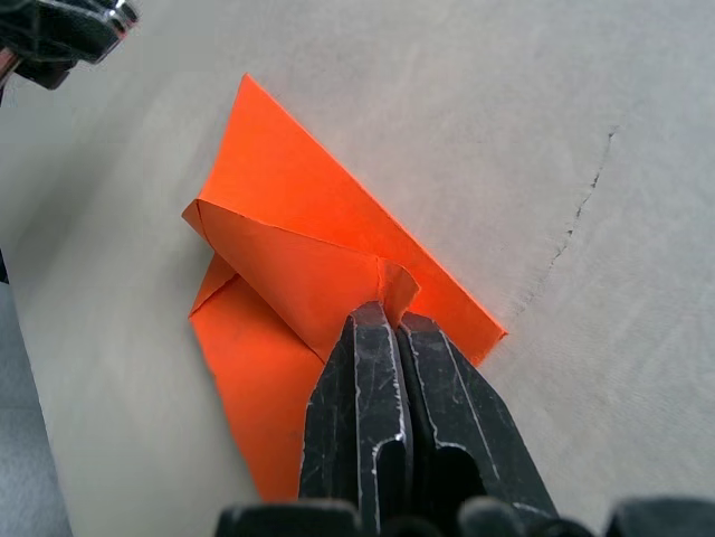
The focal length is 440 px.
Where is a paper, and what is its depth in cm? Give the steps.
Pixel: (308, 248)
Endpoints: (211, 370), (377, 203)
Apparent size = √((377 − 211)² + (370 − 203)²) = 235 px
Real size ≈ 6.8 cm
Depth = focal length × real size / apparent size = 440 × 6.8 / 235 = 12.7 cm
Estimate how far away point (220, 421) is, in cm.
12.7
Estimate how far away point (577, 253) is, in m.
0.086
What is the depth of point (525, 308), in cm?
8.9
